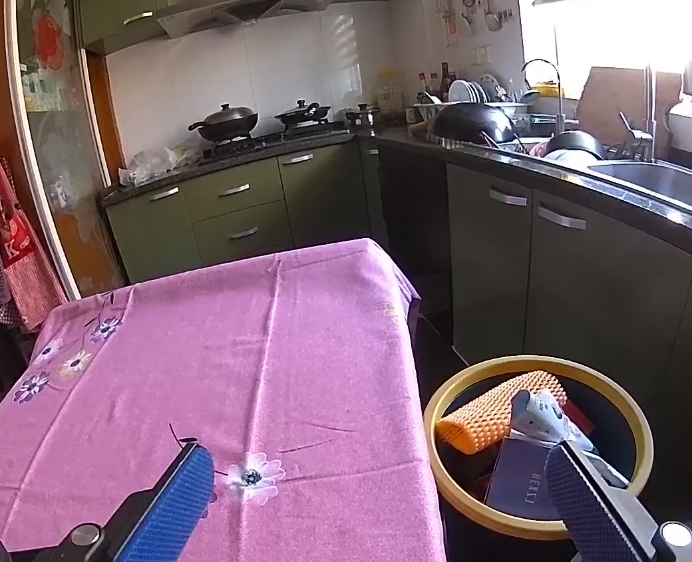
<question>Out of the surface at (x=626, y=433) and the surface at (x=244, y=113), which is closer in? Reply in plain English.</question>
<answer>Comparing how far the surface at (x=626, y=433) and the surface at (x=244, y=113) are from the camera, the nearer is the surface at (x=626, y=433).</answer>
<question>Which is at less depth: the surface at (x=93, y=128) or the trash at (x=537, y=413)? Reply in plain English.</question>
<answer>When the surface at (x=93, y=128) and the trash at (x=537, y=413) are compared by distance to the camera, the closer is the trash at (x=537, y=413).</answer>
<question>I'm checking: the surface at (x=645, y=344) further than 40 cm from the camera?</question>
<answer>Yes</answer>
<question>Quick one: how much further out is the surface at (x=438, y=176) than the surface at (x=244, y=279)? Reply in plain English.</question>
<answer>The surface at (x=438, y=176) sits deeper in the scene than the surface at (x=244, y=279), by 59.4 cm.</answer>
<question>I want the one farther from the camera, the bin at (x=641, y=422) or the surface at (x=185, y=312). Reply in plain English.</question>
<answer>For the bin at (x=641, y=422) versus the surface at (x=185, y=312), the deeper object is the surface at (x=185, y=312).</answer>
